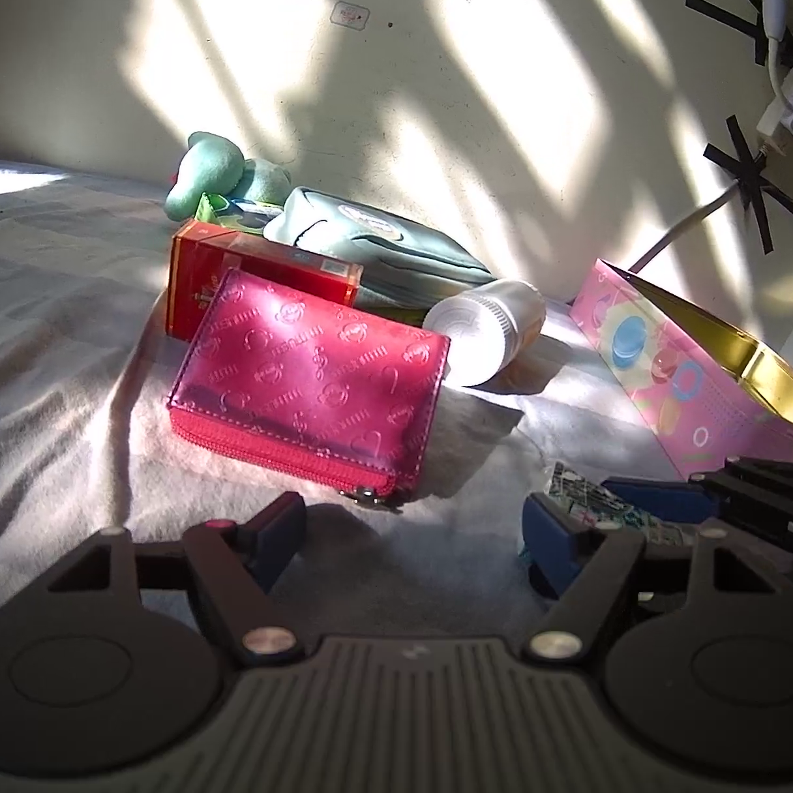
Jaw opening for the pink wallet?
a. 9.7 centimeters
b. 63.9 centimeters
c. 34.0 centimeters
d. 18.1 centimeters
a
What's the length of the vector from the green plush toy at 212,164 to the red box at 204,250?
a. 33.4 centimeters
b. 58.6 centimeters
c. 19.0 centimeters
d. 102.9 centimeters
c
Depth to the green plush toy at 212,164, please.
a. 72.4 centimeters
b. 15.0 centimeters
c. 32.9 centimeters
c
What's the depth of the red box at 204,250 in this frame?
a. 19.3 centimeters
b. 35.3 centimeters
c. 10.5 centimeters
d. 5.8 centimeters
a
